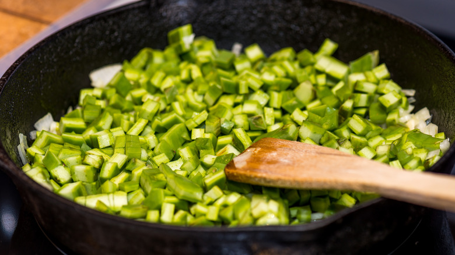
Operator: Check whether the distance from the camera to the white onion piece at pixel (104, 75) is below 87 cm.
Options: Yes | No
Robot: Yes
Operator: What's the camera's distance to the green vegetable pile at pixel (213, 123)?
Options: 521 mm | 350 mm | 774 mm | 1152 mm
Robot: 350 mm
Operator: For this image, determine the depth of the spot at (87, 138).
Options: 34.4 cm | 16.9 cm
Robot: 34.4 cm
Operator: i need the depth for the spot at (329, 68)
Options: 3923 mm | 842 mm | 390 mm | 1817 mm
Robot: 390 mm
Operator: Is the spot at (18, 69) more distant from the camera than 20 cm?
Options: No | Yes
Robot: Yes
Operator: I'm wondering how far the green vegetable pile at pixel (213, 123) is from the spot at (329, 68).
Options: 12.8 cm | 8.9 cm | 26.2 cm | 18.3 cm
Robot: 8.9 cm
